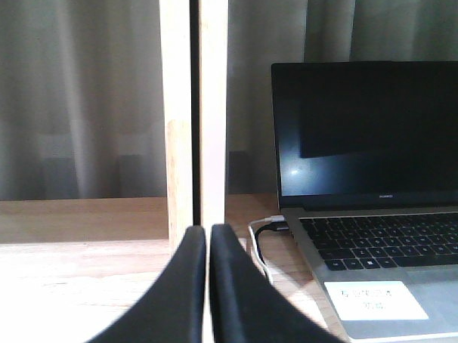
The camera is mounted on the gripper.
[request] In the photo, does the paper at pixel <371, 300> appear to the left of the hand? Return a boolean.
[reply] False
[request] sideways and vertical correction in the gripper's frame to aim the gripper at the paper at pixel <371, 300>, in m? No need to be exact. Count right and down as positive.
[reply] [0.15, 0.18]
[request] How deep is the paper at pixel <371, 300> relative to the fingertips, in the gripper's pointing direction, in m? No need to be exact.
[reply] 0.17
